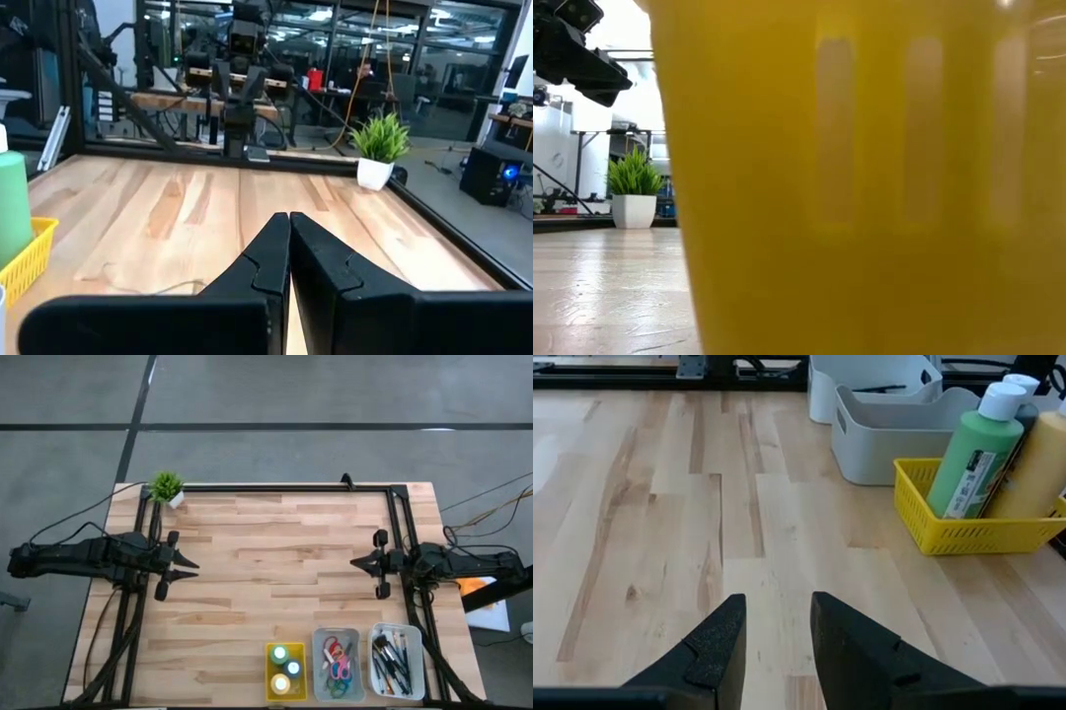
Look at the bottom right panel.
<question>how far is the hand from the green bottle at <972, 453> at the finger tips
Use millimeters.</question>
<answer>~291 millimeters</answer>
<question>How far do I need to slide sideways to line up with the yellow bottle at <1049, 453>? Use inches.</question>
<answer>10.0 inches right</answer>
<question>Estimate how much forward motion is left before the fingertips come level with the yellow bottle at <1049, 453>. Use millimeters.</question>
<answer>~233 millimeters</answer>
